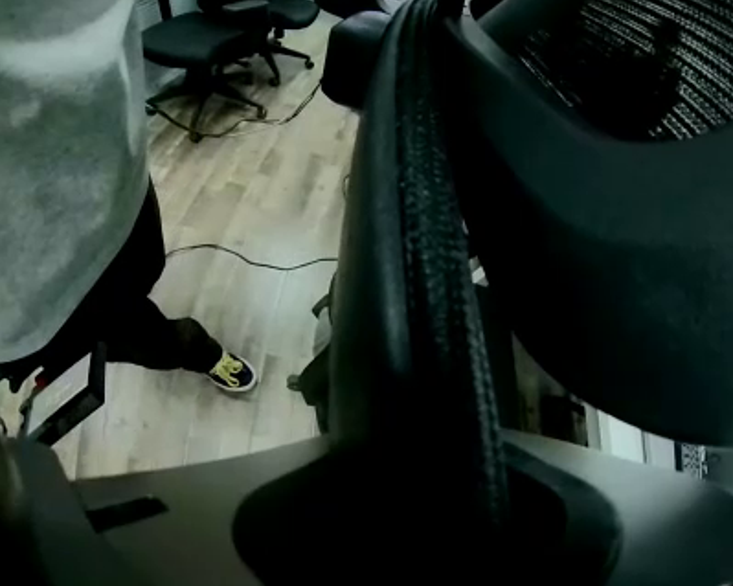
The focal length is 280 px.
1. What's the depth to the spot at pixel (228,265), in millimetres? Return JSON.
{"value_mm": 1072}
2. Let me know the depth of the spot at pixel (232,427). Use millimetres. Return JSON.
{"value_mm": 867}
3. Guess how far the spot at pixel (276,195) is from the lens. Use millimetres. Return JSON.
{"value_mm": 1249}
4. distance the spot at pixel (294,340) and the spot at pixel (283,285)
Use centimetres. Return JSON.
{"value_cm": 22.2}
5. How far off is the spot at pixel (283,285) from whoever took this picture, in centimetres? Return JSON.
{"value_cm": 110.5}
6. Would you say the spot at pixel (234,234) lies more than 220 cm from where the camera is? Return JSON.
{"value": false}
